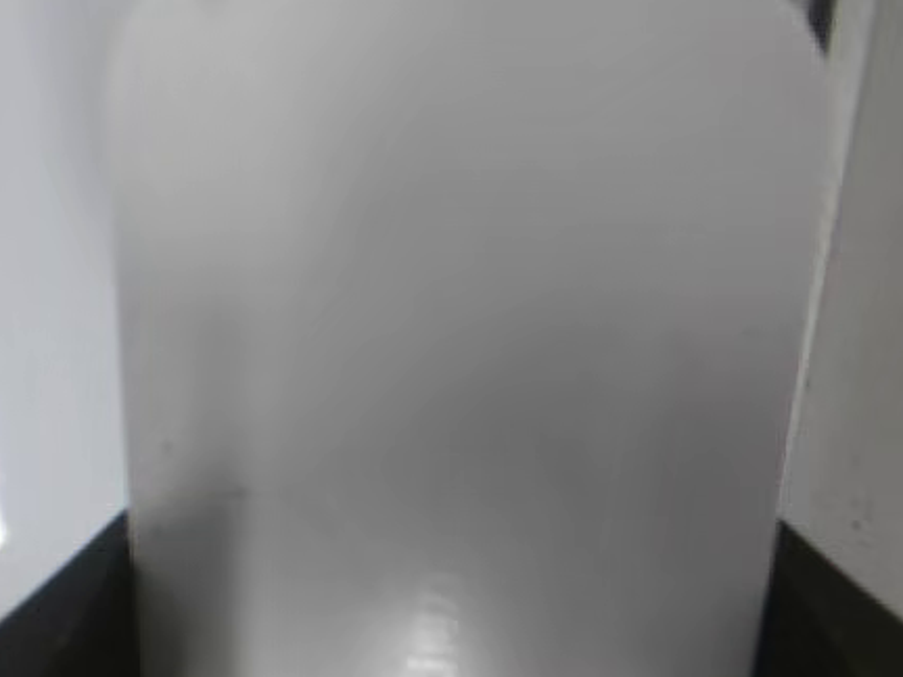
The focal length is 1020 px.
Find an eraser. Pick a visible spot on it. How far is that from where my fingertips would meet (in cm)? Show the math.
Where the fingertips would meet: at (435, 563), depth ≈ 12.1 cm
Eraser: at (462, 366), depth ≈ 8.9 cm
Ahead = object depth - fingertip depth = 8.9 - 12.1 = -3.2 cm
Right of the fingertips ≈ 0.3 cm
Down from the fingertips ≈ -2.4 cm
Total distance = √(ahead² + right² + down²) = √((-3.2)² + 0.3² + (-2.4)²) = 4.0 cm
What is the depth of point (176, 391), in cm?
9.2
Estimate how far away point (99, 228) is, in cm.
14.9
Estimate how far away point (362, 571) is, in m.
0.095
